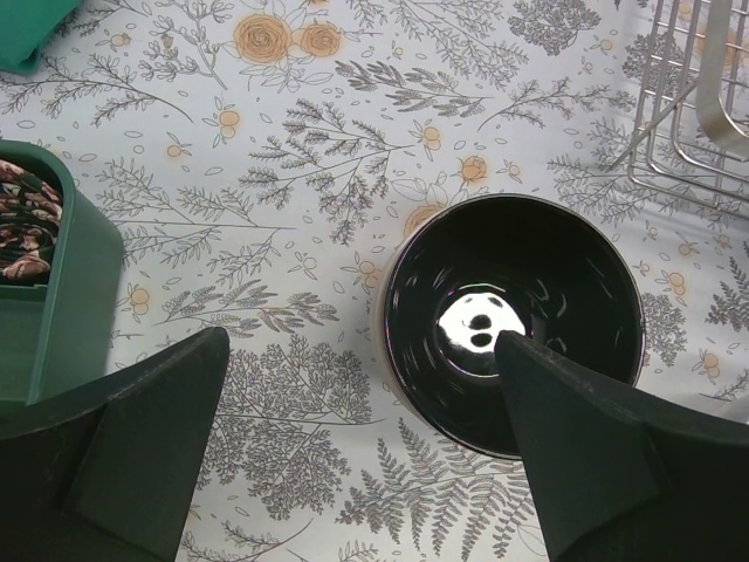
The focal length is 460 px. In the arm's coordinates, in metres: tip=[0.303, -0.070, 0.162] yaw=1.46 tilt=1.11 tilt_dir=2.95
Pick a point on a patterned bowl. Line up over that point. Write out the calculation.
Patterned bowl: pixel (500, 262)
Going straight down, the gripper lands at: (331, 363)
Error right in the picture ≈ 0.078 m
Error up in the picture ≈ 0.047 m
Picture right, in the arm's axes = (cos(yaw), sin(yaw)) = (cos(1.46), sin(1.46)) = (0.111, 0.994)
Picture up, in the arm's axes = (-sin(yaw), cos(yaw)) = (-0.994, 0.111)
Move = error right * picture right + error up * picture up = 0.078 * (0.111, 0.994) + 0.047 * (-0.994, 0.111) = (-0.038, 0.083) m
Target = tip + move = (0.303, -0.070) + (-0.038, 0.083) = (0.265, 0.013) m
Length of the move = sqrt((-0.038)^2 + 0.083^2) = 0.091 m
Lined up before moving (within 0.02 m)? 0.091 >= 0.02, so no
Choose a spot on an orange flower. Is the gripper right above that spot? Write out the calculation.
Orange flower: pixel (261, 35)
Going straight down, the gripper lands at: (331, 363)
Error right in the picture ≈ -0.054 m
Error up in the picture ≈ 0.226 m
Picture right, in the arm's axes = (cos(yaw), sin(yaw)) = (cos(1.46), sin(1.46)) = (0.111, 0.994)
Picture up, in the arm's axes = (-sin(yaw), cos(yaw)) = (-0.994, 0.111)
Move = error right * picture right + error up * picture up = -0.054 * (0.111, 0.994) + 0.226 * (-0.994, 0.111) = (-0.231, -0.029) m
Target = tip + move = (0.303, -0.070) + (-0.231, -0.029) = (0.072, -0.099) m
Length of the move = sqrt((-0.231)^2 + (-0.029)^2) = 0.233 m
Lined up (within 0.02 m)? 0.233 >= 0.02, so no
